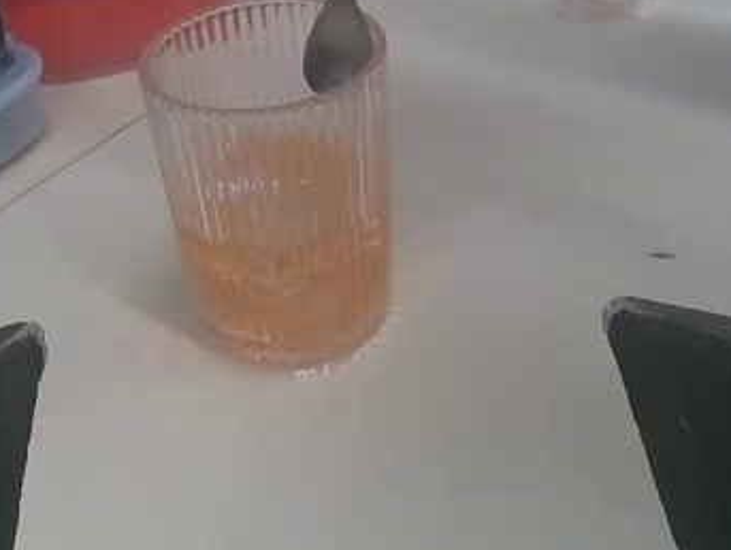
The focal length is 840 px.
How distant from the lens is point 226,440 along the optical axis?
0.243 metres

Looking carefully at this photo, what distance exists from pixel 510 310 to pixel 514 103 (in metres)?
0.127

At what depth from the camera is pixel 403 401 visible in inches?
9.91

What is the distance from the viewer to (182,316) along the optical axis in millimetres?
285

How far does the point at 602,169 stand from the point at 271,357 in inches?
6.01

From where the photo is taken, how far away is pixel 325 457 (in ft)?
0.777

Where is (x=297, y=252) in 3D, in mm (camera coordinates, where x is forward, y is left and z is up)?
(228, 19, 6)

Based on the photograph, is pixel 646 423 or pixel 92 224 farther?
pixel 92 224

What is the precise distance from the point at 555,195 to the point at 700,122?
7.6 cm

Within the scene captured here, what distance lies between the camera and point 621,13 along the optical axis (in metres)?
0.420

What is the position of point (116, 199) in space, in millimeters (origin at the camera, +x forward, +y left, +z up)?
(340, 103, 31)

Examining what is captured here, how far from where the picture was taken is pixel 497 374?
25.8 centimetres

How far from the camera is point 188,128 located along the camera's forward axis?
212 millimetres

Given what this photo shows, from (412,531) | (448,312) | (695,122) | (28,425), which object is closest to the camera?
(28,425)

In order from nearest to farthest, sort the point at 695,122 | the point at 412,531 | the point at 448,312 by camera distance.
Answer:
1. the point at 412,531
2. the point at 448,312
3. the point at 695,122

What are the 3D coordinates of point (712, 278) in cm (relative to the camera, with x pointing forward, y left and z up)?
(28.4, -10.9, -0.1)

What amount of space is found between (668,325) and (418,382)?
16.6 cm

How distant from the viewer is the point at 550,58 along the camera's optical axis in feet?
1.302

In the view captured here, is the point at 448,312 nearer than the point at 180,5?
Yes

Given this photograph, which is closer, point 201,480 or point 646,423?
point 646,423

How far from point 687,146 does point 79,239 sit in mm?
238

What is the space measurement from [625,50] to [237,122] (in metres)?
0.250

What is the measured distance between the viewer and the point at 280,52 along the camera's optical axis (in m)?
0.251
